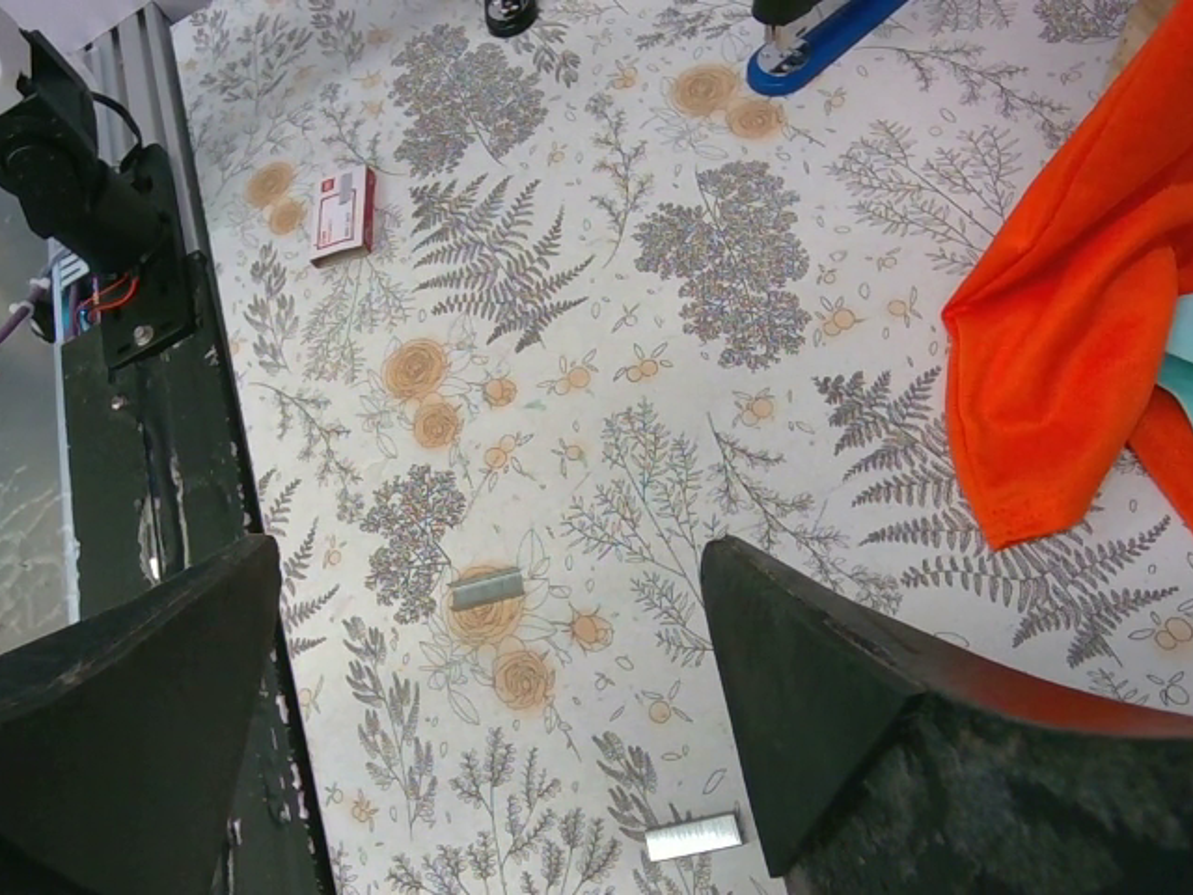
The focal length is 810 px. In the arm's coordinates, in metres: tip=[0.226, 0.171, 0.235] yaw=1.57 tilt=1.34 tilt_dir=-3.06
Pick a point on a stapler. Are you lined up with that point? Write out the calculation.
Stapler: at (791, 69)
Where the gripper would land if it went straight down: (674, 720)
Offset right in the picture ≈ 0.101 m
Offset up in the picture ≈ 0.342 m
Picture right, in the arm's axes = (cos(yaw), sin(yaw)) = (cos(1.57), sin(1.57)) = (0.001, 1.000)
Picture up, in the arm's axes = (-sin(yaw), cos(yaw)) = (-1.000, 0.001)
Move = offset right × picture right + offset up × picture up = 0.101 × (0.001, 1.000) + 0.342 × (-1.000, 0.001) = (-0.342, 0.101) m
Target = tip + move = (0.226, 0.171) + (-0.342, 0.101) = (-0.116, 0.272) m
Distance to move = √((-0.342)² + 0.101²) = 0.357 m
Lined up (within 0.02 m)? 0.357 ≥ 0.02, so no
